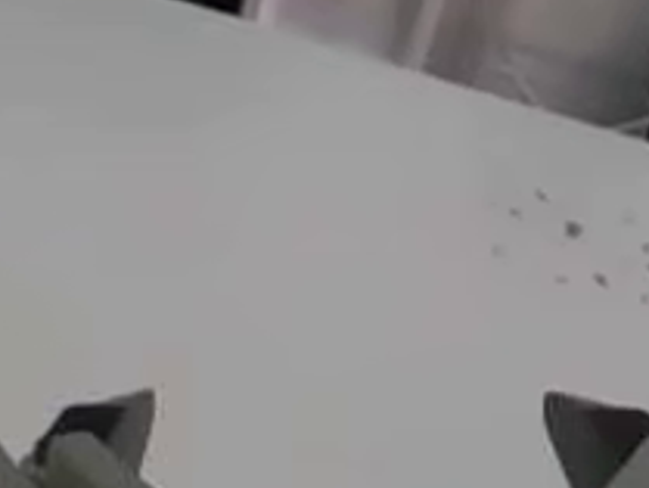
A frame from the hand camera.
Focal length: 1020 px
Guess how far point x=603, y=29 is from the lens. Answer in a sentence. I'd estimate 187.9 cm.
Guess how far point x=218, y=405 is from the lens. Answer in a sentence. I'd estimate 32.6 cm.
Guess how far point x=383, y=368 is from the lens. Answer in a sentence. I'd estimate 36.4 cm.
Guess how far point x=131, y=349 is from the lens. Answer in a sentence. I'd estimate 33.6 cm.
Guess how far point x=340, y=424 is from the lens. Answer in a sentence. I'd estimate 33.4 cm.
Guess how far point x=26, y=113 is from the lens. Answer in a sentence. I'd estimate 45.4 cm.
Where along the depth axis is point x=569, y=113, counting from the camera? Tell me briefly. 195.4 cm, roughly.
